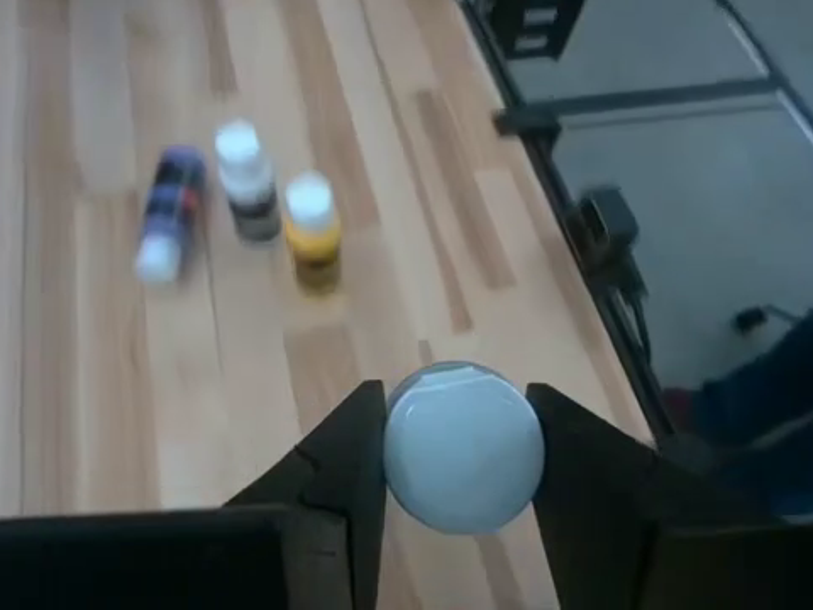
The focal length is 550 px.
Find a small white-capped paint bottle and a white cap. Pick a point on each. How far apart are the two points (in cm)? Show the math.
Small white-capped paint bottle: at (246, 171), depth ≈ 33.2 cm
White cap: at (310, 204), depth ≈ 31.1 cm
Difference across the image ≈ 4.9 cm
Depth difference = 33.2 - 31.1 = 2.1 cm
Distance = sqrt(difference across the image^2 + depth difference^2) = sqrt(4.9^2 + 2.1^2) = 5.3 cm
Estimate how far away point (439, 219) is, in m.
0.438
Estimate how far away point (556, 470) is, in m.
0.092
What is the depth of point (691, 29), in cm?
188.3
